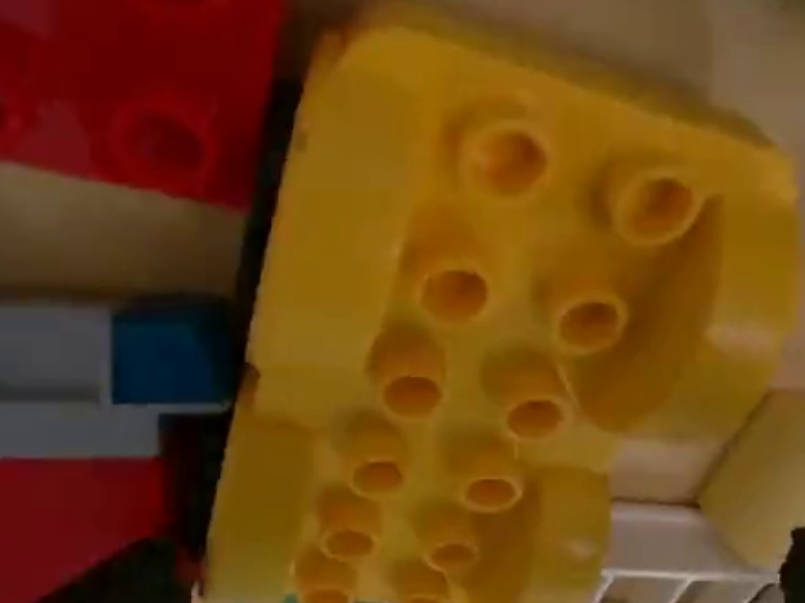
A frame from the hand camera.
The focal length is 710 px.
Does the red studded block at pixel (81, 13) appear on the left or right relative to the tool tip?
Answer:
Left
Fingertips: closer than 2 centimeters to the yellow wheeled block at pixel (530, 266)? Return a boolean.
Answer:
False
